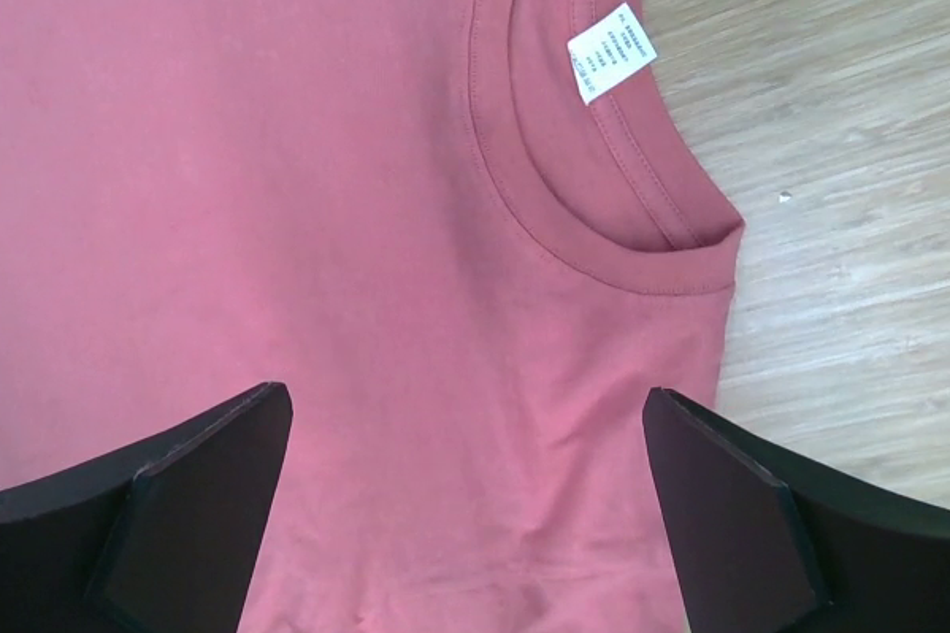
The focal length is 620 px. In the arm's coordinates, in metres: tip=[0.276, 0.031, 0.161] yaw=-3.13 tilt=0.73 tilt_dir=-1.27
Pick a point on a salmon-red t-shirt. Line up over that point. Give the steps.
Salmon-red t-shirt: pixel (321, 168)
Spot straight below the gripper: (545, 306)
Gap right in the picture ~ -0.109 m
Gap up in the picture ~ 0.063 m
Picture right, in the arm's axes = (cos(yaw), sin(yaw)) = (cos(-3.13), sin(-3.13)) = (-1.000, -0.012)
Picture up, in the arm's axes = (-sin(yaw), cos(yaw)) = (0.012, -1.000)
Move = gap right * picture right + gap up * picture up = -0.109 * (-1.000, -0.012) + 0.063 * (0.012, -1.000) = (0.110, -0.062) m
New position = tip + move = (0.276, 0.031) + (0.110, -0.062) = (0.386, -0.031) m
Length of the move = sqrt(0.110**2 + (-0.062)**2) = 0.126 m
Lined up before moving (within 0.02 m)? 0.126 >= 0.02, so no
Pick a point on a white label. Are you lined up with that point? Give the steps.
White label: pixel (614, 46)
Spot straight below the gripper: (545, 306)
Gap right in the picture ~ 0.026 m
Gap up in the picture ~ 0.112 m
Picture right, in the arm's axes = (cos(yaw), sin(yaw)) = (cos(-3.13), sin(-3.13)) = (-1.000, -0.012)
Picture up, in the arm's axes = (-sin(yaw), cos(yaw)) = (0.012, -1.000)
Move = gap right * picture right + gap up * picture up = 0.026 * (-1.000, -0.012) + 0.112 * (0.012, -1.000) = (-0.025, -0.112) m
New position = tip + move = (0.276, 0.031) + (-0.025, -0.112) = (0.251, -0.081) m
Length of the move = sqrt((-0.025)**2 + (-0.112)**2) = 0.115 m
Lined up (within 0.02 m)? 0.115 >= 0.02, so no
